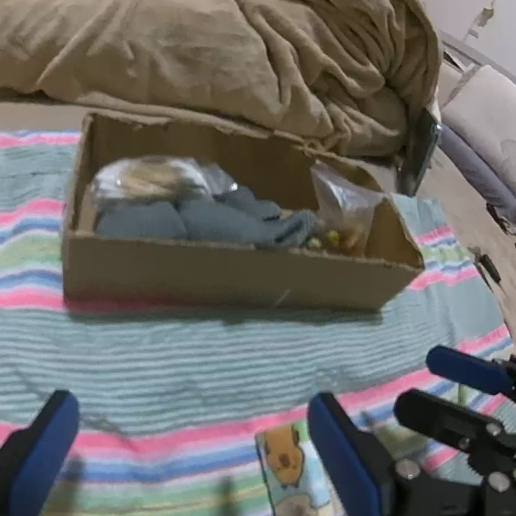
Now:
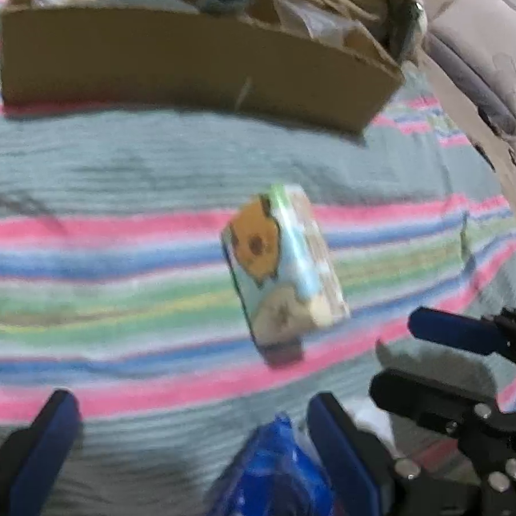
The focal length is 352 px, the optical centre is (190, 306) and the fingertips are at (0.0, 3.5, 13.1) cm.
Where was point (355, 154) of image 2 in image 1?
[372, 337]
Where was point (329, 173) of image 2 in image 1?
[348, 371]
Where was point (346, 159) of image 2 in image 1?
[364, 347]
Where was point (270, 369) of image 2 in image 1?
out of view
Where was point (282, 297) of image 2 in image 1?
[300, 500]
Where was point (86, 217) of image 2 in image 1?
[152, 436]
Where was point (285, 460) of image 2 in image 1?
out of view
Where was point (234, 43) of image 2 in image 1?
[279, 266]
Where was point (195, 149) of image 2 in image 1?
[239, 367]
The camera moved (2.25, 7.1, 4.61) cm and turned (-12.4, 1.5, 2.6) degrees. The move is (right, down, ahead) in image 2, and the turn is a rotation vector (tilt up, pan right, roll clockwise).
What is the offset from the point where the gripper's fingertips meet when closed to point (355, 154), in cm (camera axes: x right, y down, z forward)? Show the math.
Match in image 1: (372, 337)
Lens distortion: too large to triangulate
Estimated depth ≈ 21.5 cm
Right of the camera ≈ 11.9 cm
Down from the camera ≈ -10.9 cm
From the fingertips = (right, down, depth) − fingertips = (11.9, -10.9, 21.5) − (0.0, 3.5, 13.1) = (11.9, -14.4, 8.4) cm
Between the fingers? no
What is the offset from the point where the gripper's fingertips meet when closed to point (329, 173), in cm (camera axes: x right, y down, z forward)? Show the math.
Match in image 1: (348, 371)
Lens distortion: too large to triangulate
Estimated depth ≈ 19.6 cm
Right of the camera ≈ 8.7 cm
Down from the camera ≈ -8.3 cm
From the fingertips = (right, down, depth) − fingertips = (8.7, -8.3, 19.6) − (0.0, 3.5, 13.1) = (8.7, -11.8, 6.5) cm
Between the fingers? no
